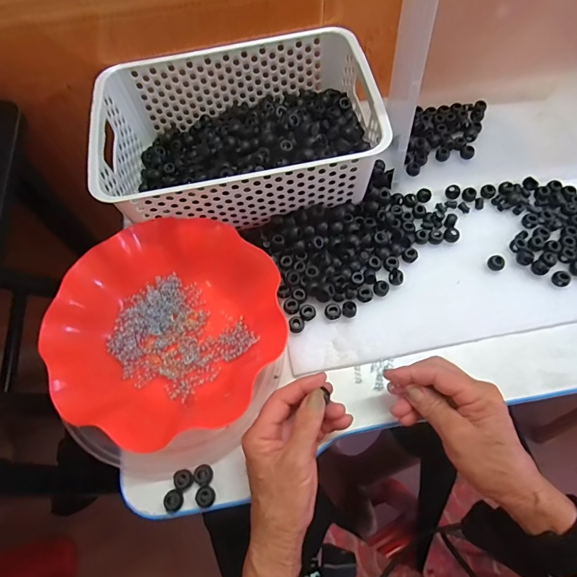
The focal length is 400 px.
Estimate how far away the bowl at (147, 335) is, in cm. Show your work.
Endpoints: (39, 332), (288, 332)
Real size: about 25.9 cm
Size in the image = 288 - 39 = 249 px
Depth = focal length * real size / size in the image = 400 * 25.9 / 249 = 41.6 cm
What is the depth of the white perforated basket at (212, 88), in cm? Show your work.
Endpoints: (87, 168), (388, 115)
Real size: about 36.8 cm
Size in the image = sqrt((388 - 87)^2 + (168 - 115)^2) = 306 px
Depth = focal length * real size / size in the image = 400 * 36.8 / 306 = 48.1 cm
